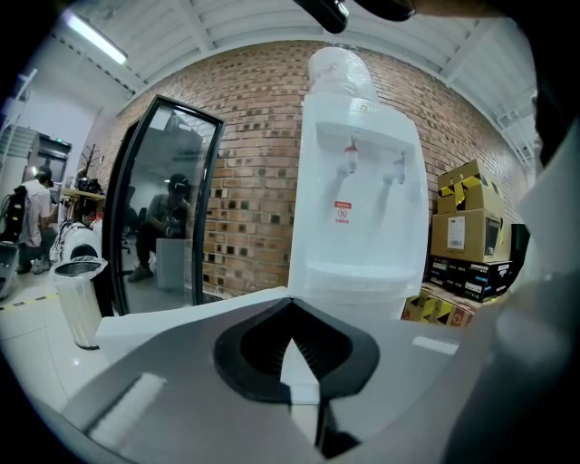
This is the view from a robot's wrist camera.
* **distance from camera to point [391, 259]:** 249 mm
* **depth of point [165, 250]:** 446 mm
* **camera proximity point [195, 265] vs point [359, 236]:** point [359, 236]
* **viewer distance to point [286, 278]:** 653 mm
